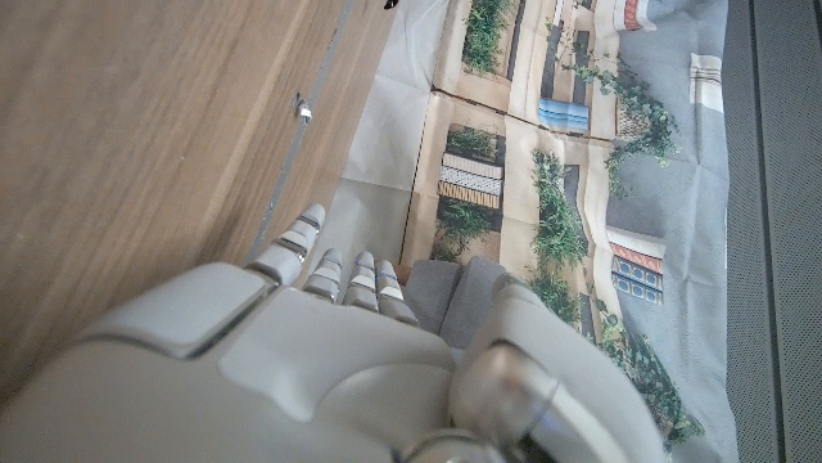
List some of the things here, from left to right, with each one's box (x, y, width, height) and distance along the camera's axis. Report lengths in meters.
1. small metal knob: [294, 94, 18, 31], 0.245 m
2. printed fabric sheet: [319, 0, 420, 462], 0.660 m

